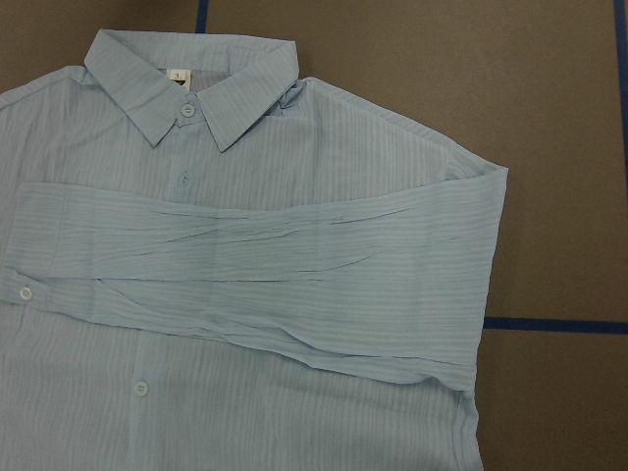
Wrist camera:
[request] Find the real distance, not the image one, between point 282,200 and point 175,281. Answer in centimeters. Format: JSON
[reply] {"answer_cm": 12.0}
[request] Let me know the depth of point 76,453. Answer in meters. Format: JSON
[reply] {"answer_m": 0.383}
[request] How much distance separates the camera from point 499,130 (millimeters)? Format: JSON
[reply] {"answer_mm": 410}
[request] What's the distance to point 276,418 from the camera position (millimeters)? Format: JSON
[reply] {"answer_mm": 373}
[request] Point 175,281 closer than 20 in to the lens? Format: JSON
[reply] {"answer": true}
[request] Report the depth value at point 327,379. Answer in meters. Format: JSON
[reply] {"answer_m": 0.376}
